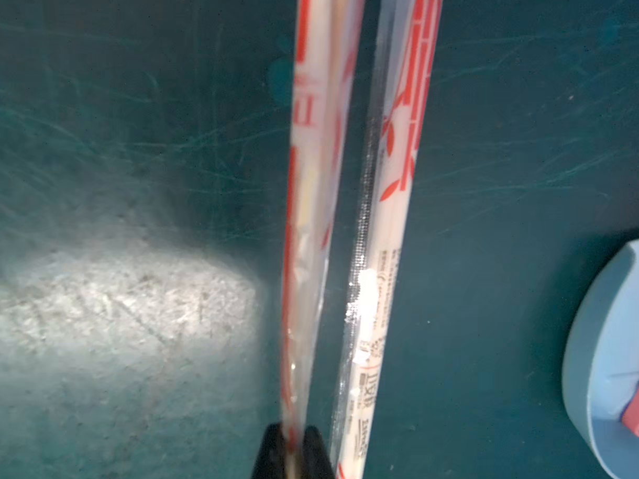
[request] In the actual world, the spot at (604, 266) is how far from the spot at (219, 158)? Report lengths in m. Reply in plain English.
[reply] About 0.169 metres.
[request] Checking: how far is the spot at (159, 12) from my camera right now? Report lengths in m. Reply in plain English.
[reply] Somewhere near 0.091 metres.
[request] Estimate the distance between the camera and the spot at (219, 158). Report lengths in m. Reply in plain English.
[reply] Close to 0.107 metres.
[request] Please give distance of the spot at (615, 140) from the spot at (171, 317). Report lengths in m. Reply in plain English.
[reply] Somewhere around 0.175 metres.
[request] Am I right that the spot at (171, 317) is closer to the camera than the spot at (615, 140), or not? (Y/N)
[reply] Y
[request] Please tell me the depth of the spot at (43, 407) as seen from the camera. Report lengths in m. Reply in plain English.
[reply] Maybe 0.117 metres.
